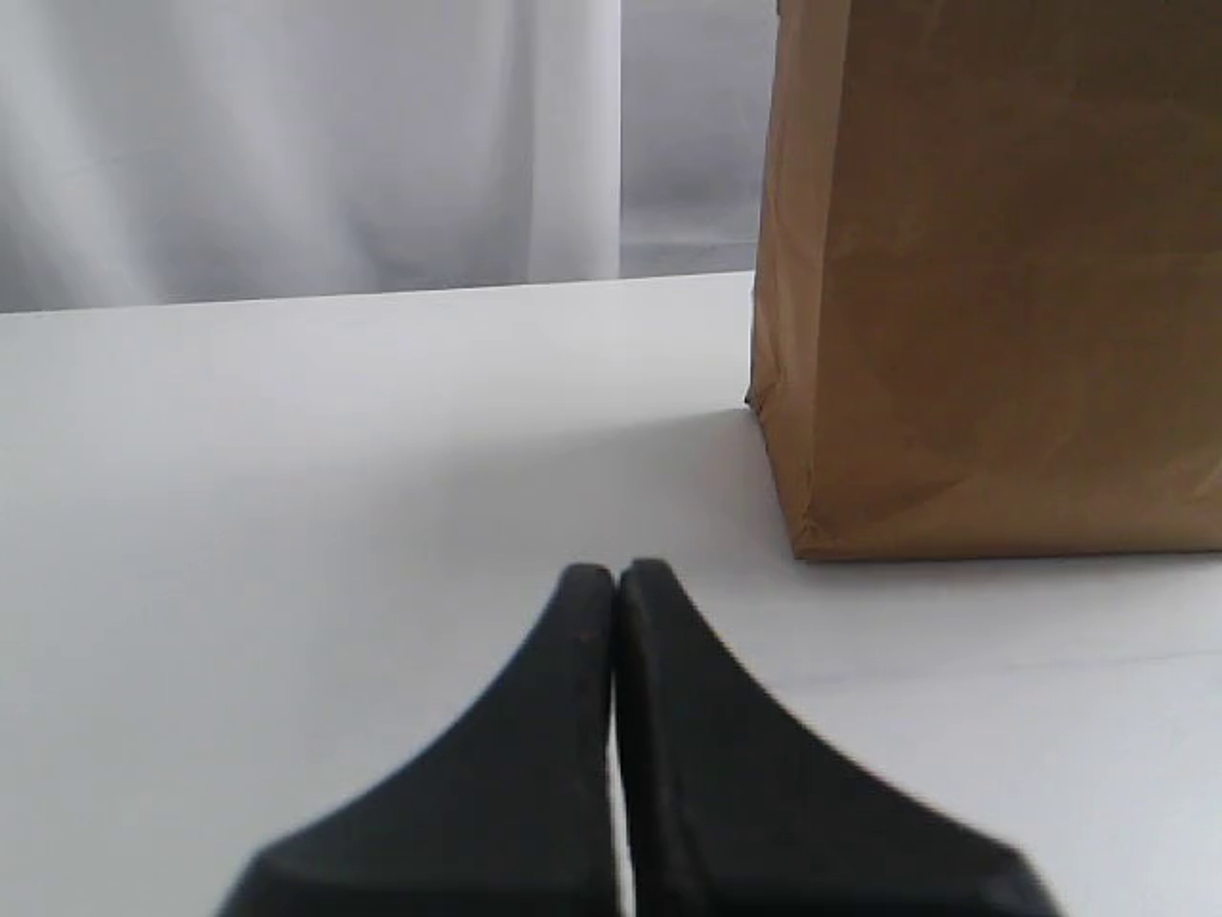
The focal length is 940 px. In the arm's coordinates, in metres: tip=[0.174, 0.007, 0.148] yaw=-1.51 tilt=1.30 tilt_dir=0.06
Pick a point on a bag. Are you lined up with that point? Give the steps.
Bag: pixel (993, 287)
Going straight down, the gripper lands: below the picture
Offset right in the picture: about 0.133 m
Offset up in the picture: about 0.215 m
Picture right, in the arm's axes = (cos(yaw), sin(yaw)) = (cos(-1.51), sin(-1.51)) = (0.061, -0.998)
Picture up, in the arm's axes = (-sin(yaw), cos(yaw)) = (0.998, 0.061)
Move = offset right * picture right + offset up * picture up = 0.133 * (0.061, -0.998) + 0.215 * (0.998, 0.061) = (0.223, -0.120) m
Target = tip + move = (0.174, 0.007) + (0.223, -0.120) = (0.397, -0.113) m
Distance to move = sqrt(0.223^2 + (-0.120)^2) = 0.253 m
Lined up (within 0.02 m)? 0.253 >= 0.02, so no
